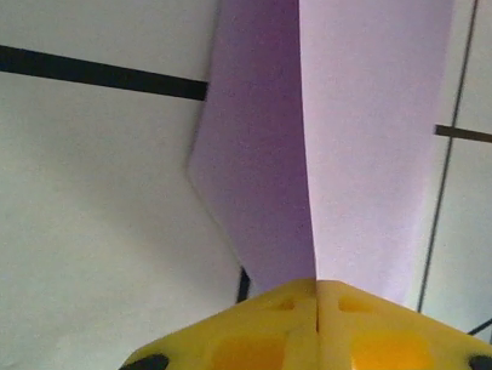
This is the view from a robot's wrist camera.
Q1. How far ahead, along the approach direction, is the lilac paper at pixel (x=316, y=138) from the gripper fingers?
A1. About 4.8 cm

